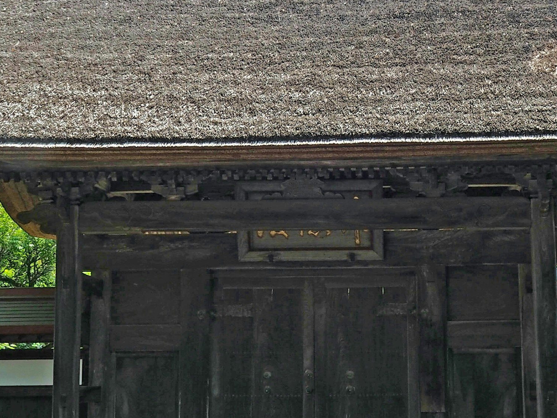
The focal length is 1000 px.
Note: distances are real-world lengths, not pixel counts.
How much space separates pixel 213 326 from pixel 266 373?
83 centimetres

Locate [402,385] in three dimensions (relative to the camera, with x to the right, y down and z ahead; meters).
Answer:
(1.42, 2.02, 11.27)

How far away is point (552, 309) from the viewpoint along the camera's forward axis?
992cm

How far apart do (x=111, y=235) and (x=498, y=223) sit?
4332 millimetres

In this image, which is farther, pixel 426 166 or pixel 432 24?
pixel 432 24

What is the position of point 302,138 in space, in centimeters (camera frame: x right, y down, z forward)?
(24, -68, 972)

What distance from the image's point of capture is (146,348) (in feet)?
38.3

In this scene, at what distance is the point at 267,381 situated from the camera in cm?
1151

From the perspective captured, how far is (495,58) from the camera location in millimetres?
10800

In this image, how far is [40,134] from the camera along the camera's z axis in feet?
33.1

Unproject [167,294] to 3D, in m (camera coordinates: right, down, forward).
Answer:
(-1.28, 1.01, 11.74)

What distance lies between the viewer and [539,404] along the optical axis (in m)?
9.94

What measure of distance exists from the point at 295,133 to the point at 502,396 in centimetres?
395

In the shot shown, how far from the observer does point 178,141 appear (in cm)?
985

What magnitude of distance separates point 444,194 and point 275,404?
122 inches

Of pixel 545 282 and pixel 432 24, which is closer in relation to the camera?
pixel 545 282

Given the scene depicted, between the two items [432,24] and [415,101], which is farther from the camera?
[432,24]

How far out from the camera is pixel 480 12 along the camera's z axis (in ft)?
39.6

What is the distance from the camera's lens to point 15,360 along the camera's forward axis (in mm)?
11504

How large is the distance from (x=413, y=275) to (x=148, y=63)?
3.87 meters

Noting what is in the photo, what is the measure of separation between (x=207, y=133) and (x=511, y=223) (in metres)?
3.40
